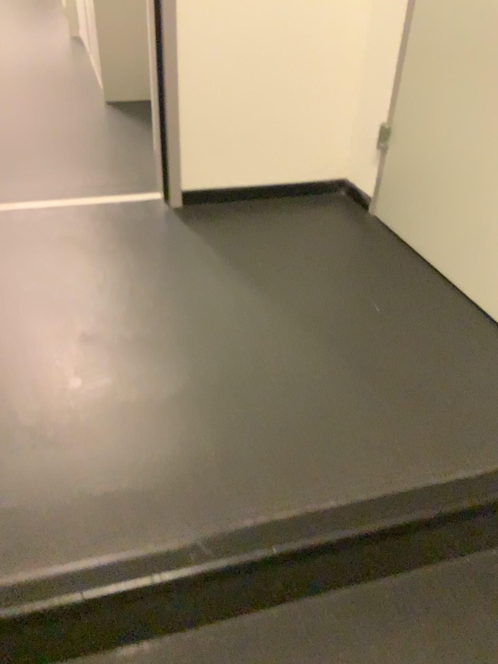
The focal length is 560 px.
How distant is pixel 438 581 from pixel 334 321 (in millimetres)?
576

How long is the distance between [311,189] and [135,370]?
105 centimetres

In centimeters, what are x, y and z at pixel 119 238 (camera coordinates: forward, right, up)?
(160, -37, 25)

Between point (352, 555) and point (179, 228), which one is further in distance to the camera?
point (179, 228)

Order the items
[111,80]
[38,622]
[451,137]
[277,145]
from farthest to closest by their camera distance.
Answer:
[111,80], [277,145], [451,137], [38,622]

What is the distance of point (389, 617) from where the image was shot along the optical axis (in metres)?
0.92

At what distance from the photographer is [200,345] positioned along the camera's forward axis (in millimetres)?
1206

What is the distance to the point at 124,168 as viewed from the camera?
2.06 metres

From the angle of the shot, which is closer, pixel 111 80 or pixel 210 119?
pixel 210 119

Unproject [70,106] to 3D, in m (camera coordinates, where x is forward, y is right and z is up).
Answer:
(2.76, -0.88, 1.08)

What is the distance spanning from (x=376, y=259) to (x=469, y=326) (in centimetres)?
35

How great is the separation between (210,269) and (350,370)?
51cm

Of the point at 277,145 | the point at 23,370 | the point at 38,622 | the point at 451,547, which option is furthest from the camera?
the point at 277,145

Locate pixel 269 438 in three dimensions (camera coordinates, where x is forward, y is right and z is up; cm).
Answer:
(99, 4, -20)

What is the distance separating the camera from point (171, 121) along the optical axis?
1.63 metres

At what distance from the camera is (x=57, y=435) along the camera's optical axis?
38.5 inches

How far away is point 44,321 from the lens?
1.25 meters

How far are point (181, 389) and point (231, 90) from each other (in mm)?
987

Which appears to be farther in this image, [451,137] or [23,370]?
[451,137]

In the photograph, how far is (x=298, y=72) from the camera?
1.67 meters

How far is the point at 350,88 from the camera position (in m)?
1.74

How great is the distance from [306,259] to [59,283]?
65 centimetres

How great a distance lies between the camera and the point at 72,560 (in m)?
0.78
